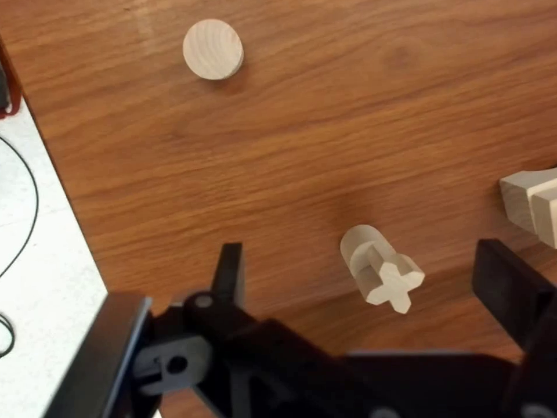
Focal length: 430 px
Tell me which of the lone cylinder near column 213, row 49 and the spot at pixel column 429, row 363 sits nearer to the lens. Reply in plain English.
When the lone cylinder near column 213, row 49 and the spot at pixel column 429, row 363 are compared by distance to the camera, the closer is the spot at pixel column 429, row 363.

Between the spot at pixel column 251, row 234 and the spot at pixel column 361, row 389, what's closest to the camera? Reply in plain English.
Of the spot at pixel column 361, row 389 and the spot at pixel column 251, row 234, the one nearer the lens is the spot at pixel column 361, row 389.

Could you check if the spot at pixel column 154, row 134 is closer to the camera than 14 centimeters? True or false?
false

In this image, is the spot at pixel column 74, row 248 over 200 centimeters away from the camera? True or false?
false

From where this photo was taken, how far away is the spot at pixel column 462, row 252 in centimeters? Reply in plain English.
The camera's distance to the spot at pixel column 462, row 252 comes out to 27.6 centimeters.

